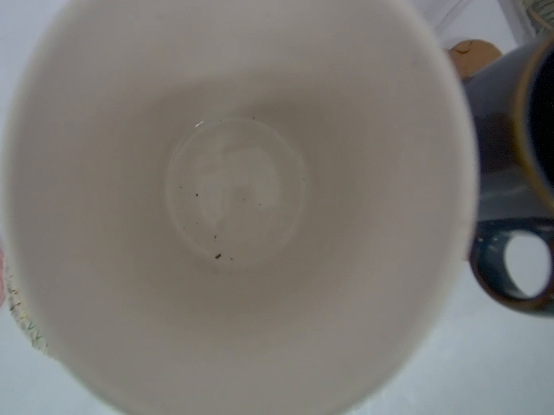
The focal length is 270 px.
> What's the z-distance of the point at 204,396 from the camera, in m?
0.062 m
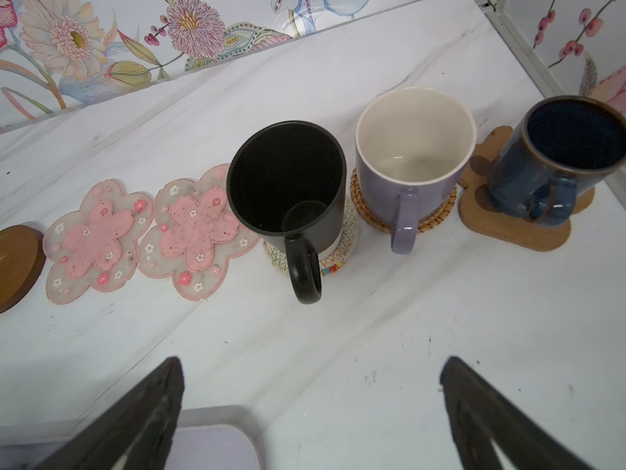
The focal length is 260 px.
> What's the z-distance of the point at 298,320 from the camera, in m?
0.256 m
